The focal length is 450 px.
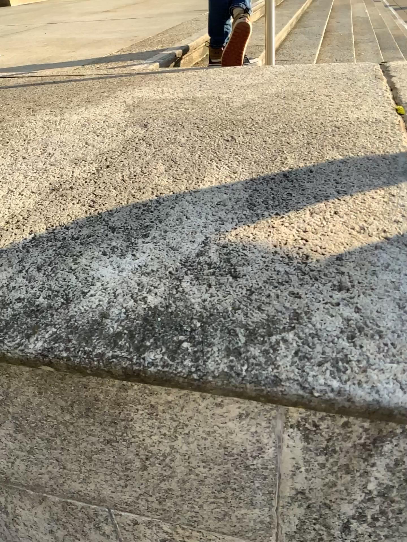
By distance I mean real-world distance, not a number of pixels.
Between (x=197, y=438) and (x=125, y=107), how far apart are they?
849 millimetres

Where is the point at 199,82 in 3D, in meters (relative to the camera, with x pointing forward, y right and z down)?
(1.41, -0.01, -0.57)

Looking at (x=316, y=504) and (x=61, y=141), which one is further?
(x=61, y=141)

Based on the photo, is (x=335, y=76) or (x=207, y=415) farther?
(x=335, y=76)

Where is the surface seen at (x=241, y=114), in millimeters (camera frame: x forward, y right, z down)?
(1016, 88, -342)

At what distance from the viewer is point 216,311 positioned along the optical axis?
49 cm

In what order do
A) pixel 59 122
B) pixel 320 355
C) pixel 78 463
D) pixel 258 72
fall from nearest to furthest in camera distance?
pixel 320 355, pixel 78 463, pixel 59 122, pixel 258 72

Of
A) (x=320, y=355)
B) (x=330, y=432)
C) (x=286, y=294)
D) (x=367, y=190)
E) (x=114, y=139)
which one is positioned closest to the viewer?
(x=320, y=355)

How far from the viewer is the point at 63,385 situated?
691 millimetres

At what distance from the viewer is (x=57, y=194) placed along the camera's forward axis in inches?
29.8

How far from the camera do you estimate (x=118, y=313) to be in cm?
50

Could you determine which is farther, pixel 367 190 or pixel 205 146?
pixel 205 146

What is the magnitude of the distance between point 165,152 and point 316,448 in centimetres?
58

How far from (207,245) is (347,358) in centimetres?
24

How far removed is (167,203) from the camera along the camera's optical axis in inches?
27.2

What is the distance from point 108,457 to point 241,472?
238 millimetres

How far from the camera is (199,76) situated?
150 centimetres

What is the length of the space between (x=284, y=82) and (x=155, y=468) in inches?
42.2

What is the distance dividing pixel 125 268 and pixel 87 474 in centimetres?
49

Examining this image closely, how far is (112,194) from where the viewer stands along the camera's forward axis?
0.73 meters

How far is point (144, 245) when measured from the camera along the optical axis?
0.61 metres

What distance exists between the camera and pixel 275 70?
1.50 metres

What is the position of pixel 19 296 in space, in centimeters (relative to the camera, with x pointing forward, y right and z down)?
(55, -23, 4)
